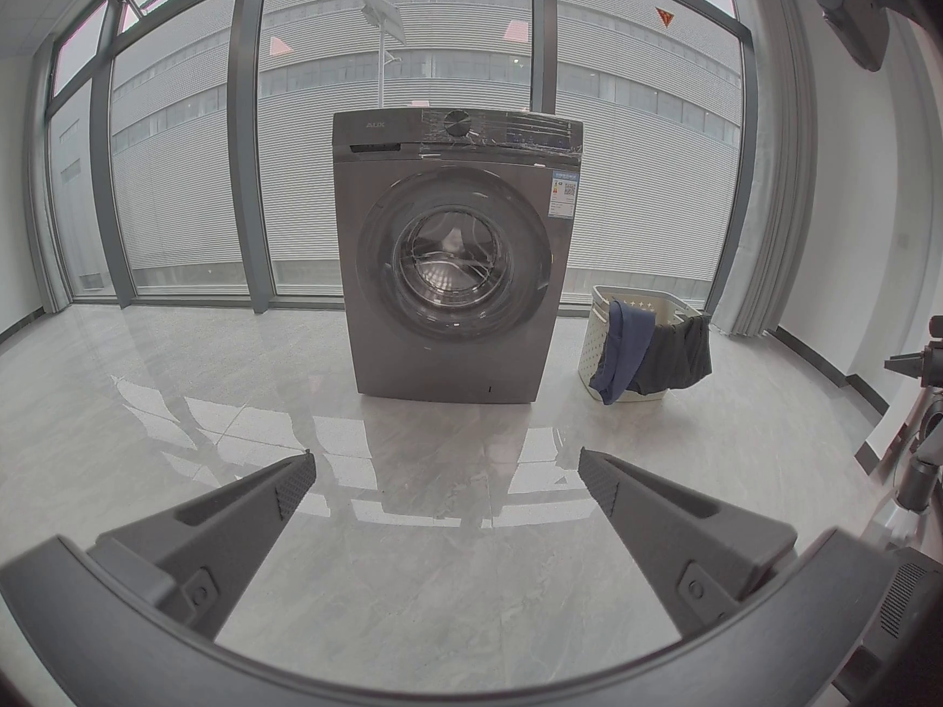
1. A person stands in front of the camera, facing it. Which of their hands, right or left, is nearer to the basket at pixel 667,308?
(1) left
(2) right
(1)
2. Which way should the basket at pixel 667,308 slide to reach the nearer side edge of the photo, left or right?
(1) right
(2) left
(1)
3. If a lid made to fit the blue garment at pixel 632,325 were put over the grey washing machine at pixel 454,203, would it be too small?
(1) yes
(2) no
(1)
